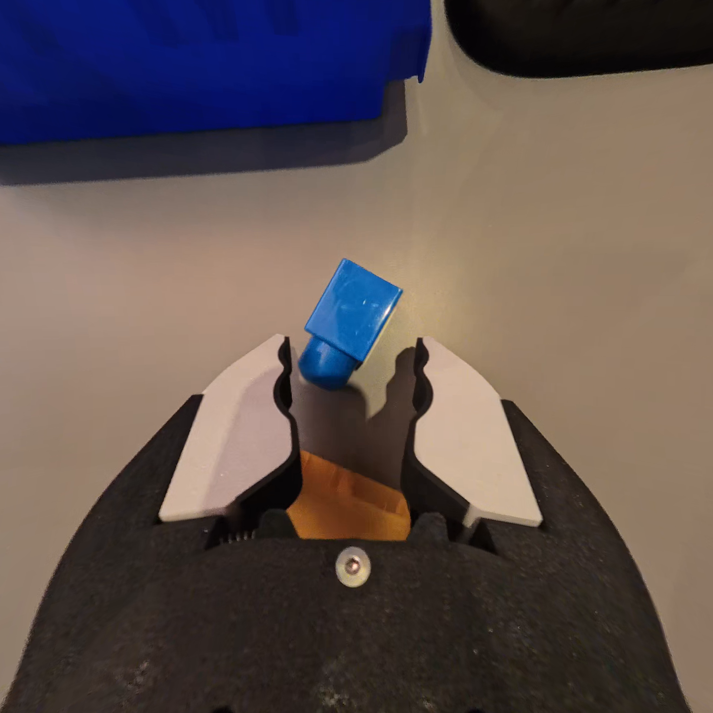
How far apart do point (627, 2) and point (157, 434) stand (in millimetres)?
274

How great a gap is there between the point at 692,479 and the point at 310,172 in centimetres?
26.3

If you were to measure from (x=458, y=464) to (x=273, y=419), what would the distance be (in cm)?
4.9

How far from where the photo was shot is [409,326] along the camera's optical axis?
0.17 m

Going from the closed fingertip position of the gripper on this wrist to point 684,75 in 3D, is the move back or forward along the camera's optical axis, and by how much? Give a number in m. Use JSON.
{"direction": "forward", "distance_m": 0.018}

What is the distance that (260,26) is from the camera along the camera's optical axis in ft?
0.38

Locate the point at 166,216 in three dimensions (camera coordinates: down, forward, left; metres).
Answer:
(-0.081, 0.172, 0.109)

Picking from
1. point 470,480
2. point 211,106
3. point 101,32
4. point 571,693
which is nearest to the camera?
point 571,693

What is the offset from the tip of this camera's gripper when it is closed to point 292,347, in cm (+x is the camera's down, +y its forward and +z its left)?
(0.3, 2.3, 3.5)

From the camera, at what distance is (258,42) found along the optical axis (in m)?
0.12

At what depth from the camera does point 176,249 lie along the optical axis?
0.17m

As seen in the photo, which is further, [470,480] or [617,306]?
[617,306]

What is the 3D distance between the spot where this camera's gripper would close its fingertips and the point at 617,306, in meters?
0.14

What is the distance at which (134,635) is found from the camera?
0.136 feet

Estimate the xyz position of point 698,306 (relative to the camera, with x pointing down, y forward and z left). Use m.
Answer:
(-0.026, 0.159, -0.181)

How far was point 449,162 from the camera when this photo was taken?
167 millimetres

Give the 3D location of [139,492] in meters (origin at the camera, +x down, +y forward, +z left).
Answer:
(0.029, 0.064, 0.046)

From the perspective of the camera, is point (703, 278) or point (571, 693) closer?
point (571, 693)

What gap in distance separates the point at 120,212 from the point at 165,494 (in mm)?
184

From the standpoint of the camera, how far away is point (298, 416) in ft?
0.54

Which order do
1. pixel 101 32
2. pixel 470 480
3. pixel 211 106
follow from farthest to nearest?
pixel 211 106
pixel 101 32
pixel 470 480

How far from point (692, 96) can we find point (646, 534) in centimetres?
23.6

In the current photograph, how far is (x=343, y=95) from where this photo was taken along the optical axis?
14.9 cm

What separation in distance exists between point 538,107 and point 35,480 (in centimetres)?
35.0

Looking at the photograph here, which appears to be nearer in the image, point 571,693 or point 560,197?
point 571,693

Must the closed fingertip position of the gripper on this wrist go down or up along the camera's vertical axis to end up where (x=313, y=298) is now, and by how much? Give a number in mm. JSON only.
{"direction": "up", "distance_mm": 25}

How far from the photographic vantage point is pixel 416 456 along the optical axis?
0.240 ft
